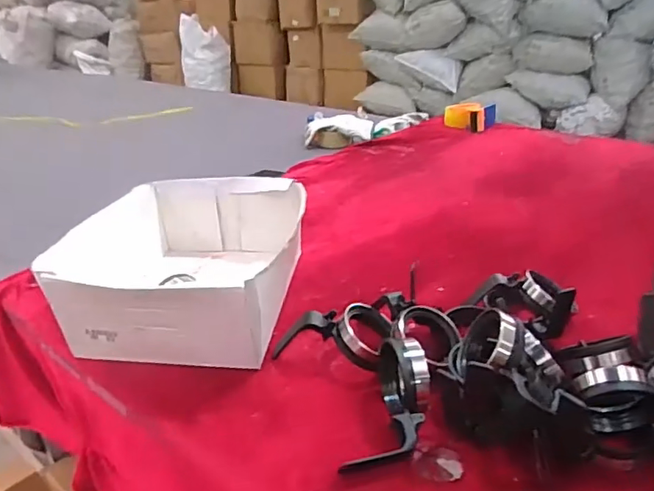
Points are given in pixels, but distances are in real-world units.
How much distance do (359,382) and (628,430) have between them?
9.52 inches

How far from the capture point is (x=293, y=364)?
58.0 centimetres

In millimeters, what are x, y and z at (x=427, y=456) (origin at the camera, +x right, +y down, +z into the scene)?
(86, 180, 455)

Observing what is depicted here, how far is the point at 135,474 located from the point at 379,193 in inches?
26.29

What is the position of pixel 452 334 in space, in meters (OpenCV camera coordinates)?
(0.134, 0.095, 0.570)

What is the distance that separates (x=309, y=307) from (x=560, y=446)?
1.079 feet

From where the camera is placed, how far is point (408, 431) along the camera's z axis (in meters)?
0.45

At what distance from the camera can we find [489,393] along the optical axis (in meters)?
0.47

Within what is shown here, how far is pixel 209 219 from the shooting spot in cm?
79.0

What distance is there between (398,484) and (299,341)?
0.21m

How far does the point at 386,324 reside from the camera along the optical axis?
58.6 centimetres

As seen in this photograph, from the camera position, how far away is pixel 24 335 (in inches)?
25.97

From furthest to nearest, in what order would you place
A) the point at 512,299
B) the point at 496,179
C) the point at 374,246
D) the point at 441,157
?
the point at 441,157 → the point at 496,179 → the point at 374,246 → the point at 512,299

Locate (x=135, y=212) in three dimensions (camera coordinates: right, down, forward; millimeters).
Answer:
(-270, -47, 745)

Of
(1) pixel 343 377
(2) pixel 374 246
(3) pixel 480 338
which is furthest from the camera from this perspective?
(2) pixel 374 246

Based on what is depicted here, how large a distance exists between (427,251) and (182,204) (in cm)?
37.7

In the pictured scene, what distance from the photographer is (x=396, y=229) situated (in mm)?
885

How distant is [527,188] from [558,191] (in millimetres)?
64

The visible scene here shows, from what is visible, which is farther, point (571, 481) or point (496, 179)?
point (496, 179)

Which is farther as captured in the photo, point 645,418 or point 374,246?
point 374,246

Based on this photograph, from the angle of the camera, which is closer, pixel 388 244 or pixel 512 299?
pixel 512 299

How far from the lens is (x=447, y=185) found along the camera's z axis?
1.09m

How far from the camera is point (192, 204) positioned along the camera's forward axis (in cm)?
78.3
